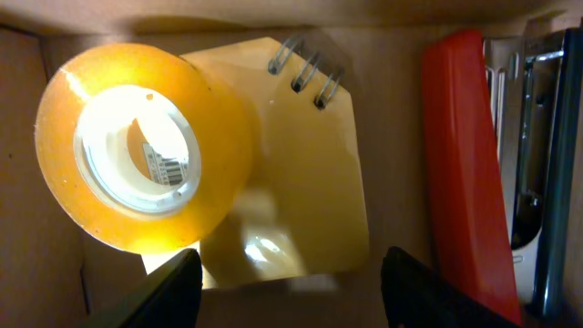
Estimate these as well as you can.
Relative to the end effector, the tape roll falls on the left.
